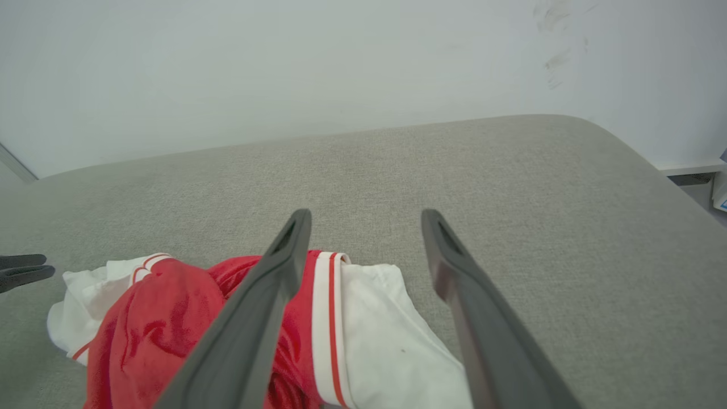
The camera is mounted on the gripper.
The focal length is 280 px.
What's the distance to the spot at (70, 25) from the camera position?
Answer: 50.9cm.
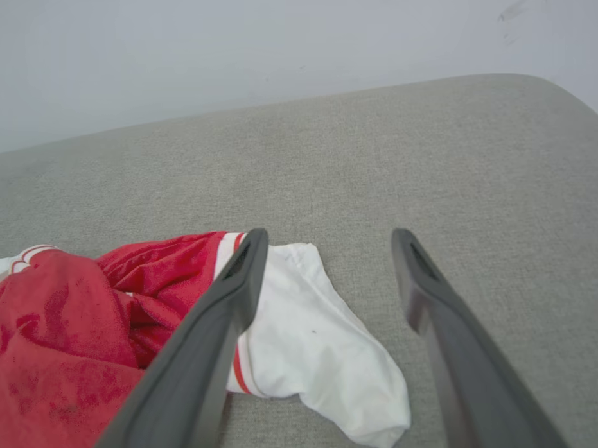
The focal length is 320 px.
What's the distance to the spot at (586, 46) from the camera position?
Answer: 50.9cm.
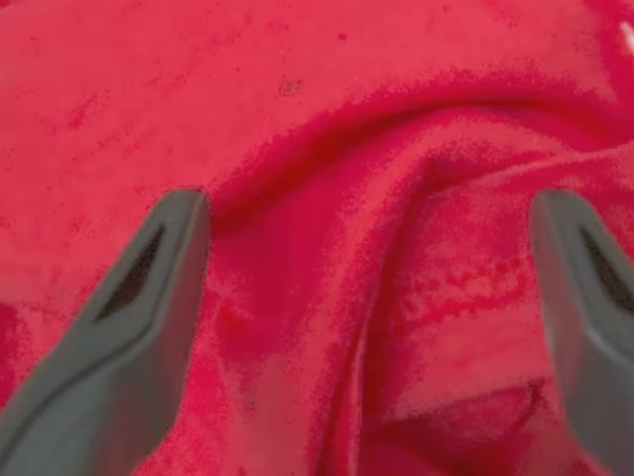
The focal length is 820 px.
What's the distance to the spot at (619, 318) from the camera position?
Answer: 8.2cm.
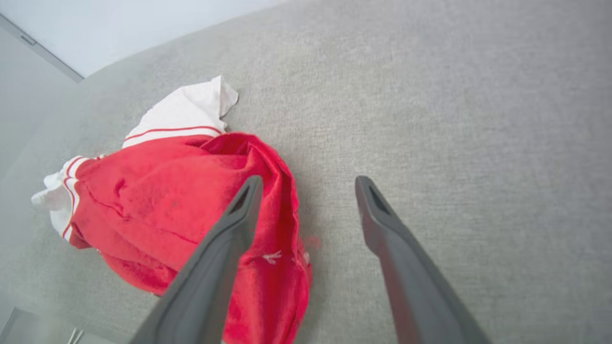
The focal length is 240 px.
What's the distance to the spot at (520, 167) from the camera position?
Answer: 15.1cm.
